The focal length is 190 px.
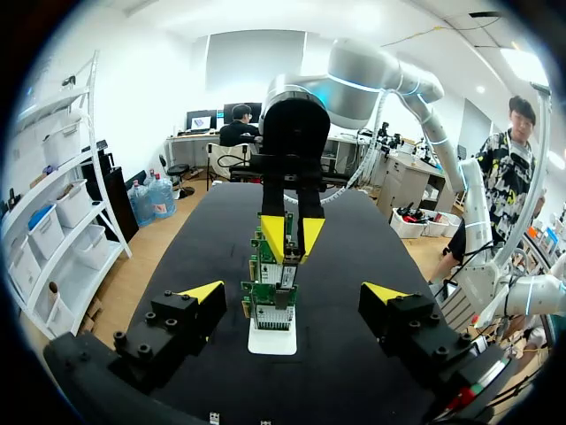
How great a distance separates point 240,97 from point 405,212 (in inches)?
116.19

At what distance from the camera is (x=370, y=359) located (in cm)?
23.0

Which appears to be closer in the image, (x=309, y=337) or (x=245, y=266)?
(x=309, y=337)

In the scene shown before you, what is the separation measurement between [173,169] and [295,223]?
2.208 m

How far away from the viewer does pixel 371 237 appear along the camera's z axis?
1.744ft

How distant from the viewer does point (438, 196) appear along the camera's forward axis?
1.847 m

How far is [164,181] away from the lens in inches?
64.31

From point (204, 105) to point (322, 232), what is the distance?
328.0 centimetres

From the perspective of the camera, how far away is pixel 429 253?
5.170ft

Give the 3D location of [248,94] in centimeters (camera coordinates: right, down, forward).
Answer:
(-70.5, -200.7, 252.9)

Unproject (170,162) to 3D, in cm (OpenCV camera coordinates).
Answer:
(-192.1, -85.3, 239.9)

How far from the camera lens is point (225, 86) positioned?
95.26 inches

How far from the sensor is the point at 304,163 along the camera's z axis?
0.206 metres

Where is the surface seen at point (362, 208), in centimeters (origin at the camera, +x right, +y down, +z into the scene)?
(27.0, -3.1, 68.1)

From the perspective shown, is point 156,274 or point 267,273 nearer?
point 267,273

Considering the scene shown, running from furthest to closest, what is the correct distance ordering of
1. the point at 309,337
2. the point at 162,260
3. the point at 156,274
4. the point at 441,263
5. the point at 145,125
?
the point at 145,125 > the point at 441,263 > the point at 162,260 > the point at 156,274 > the point at 309,337

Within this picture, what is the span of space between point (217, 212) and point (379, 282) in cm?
52.0

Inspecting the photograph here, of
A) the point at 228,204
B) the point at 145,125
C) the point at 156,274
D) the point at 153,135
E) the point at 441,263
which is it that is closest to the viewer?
the point at 156,274

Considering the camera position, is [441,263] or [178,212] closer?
[441,263]

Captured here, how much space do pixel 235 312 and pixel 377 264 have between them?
357mm

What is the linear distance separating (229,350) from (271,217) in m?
0.242

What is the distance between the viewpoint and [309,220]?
0.188 m

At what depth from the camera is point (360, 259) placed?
1.475 ft
